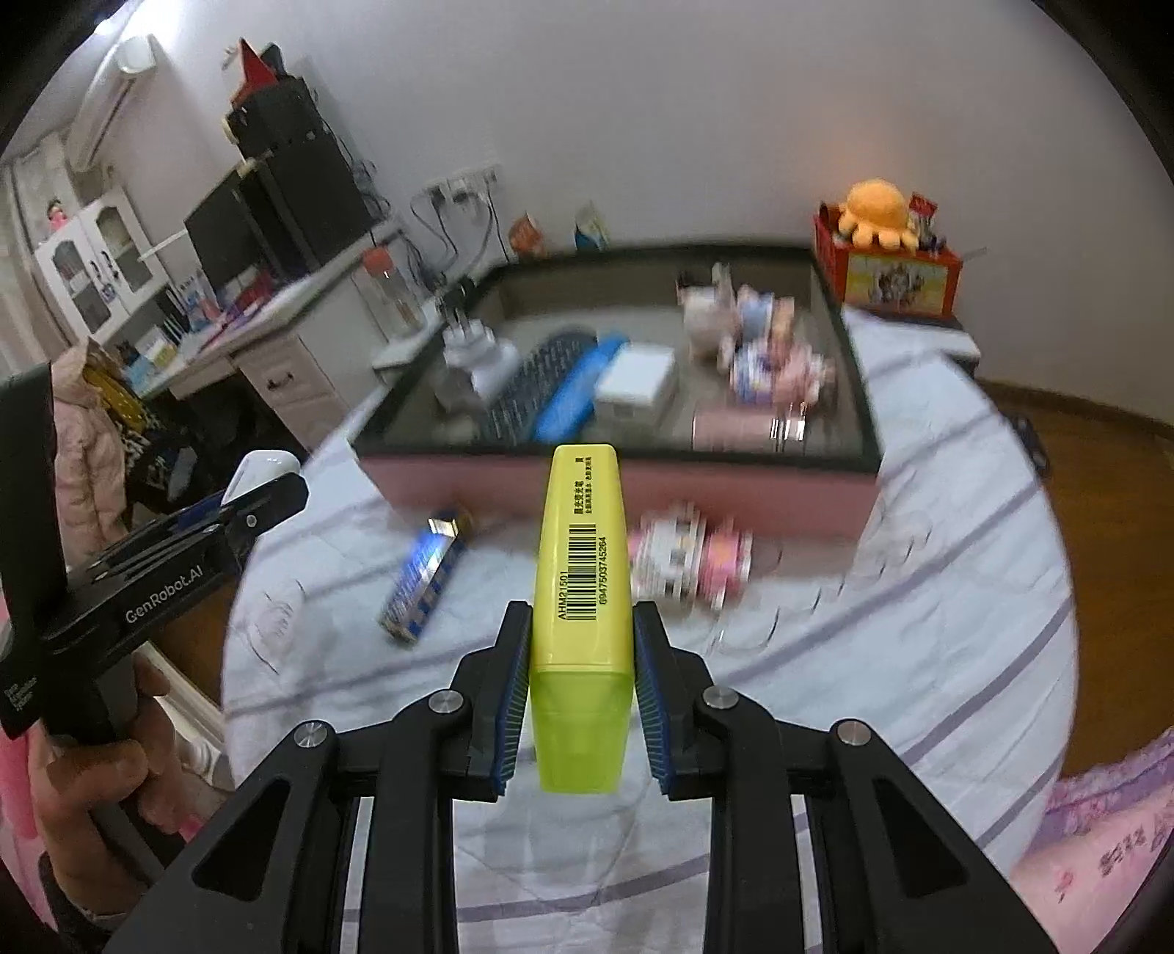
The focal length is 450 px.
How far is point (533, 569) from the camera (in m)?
0.229
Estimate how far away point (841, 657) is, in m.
0.158
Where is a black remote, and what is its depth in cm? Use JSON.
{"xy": [507, 422], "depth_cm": 27.6}
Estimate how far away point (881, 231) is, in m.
0.650
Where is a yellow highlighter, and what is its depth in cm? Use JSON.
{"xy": [580, 654], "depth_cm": 10.1}
